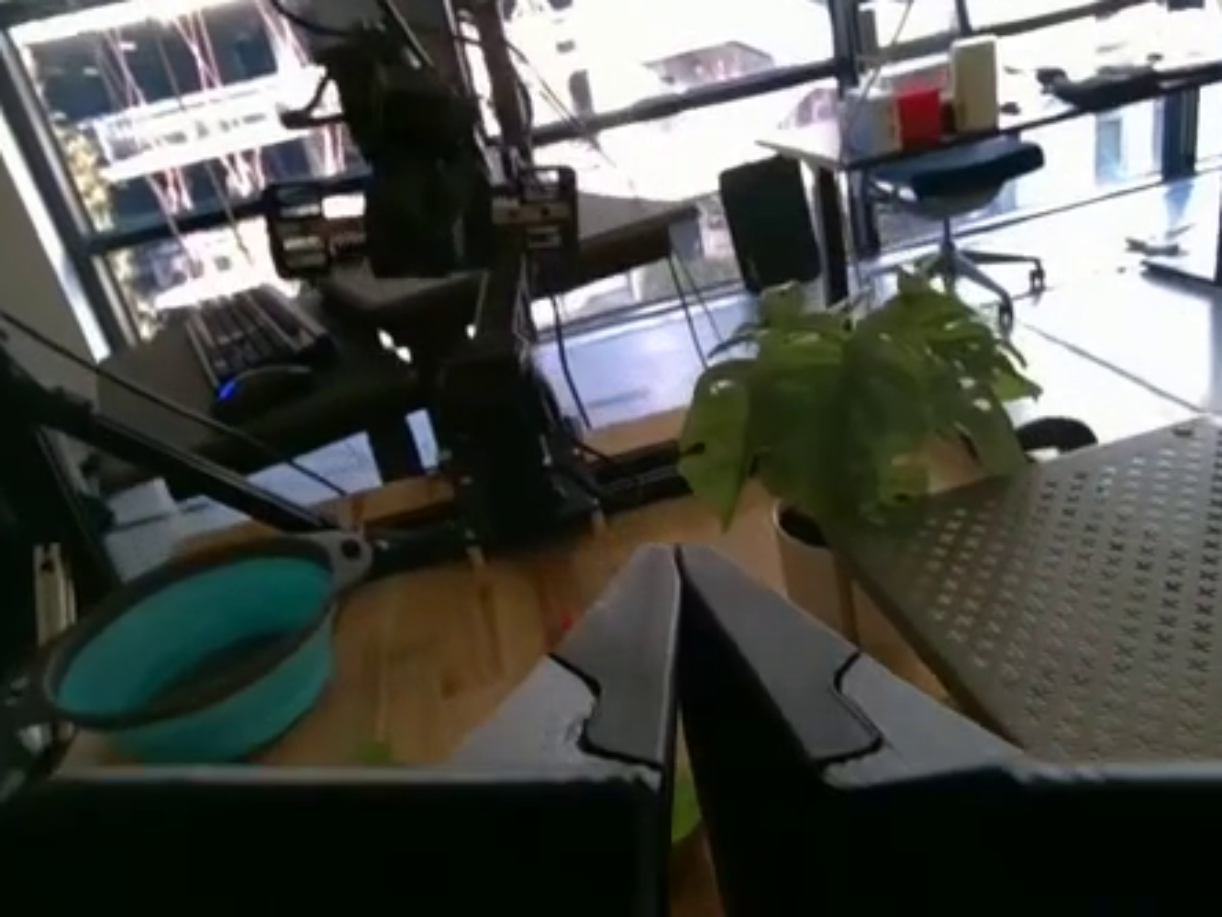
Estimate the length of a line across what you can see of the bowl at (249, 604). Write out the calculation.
Physical span ~ 18.1 cm
Edges: (38, 690), (331, 635)
Span in pixels = sqrt((331 - 38)**2 + (690 - 635)**2) = 298 px
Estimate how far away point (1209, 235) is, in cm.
332.7
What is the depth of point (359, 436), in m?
1.060
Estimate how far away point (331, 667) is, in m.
0.650
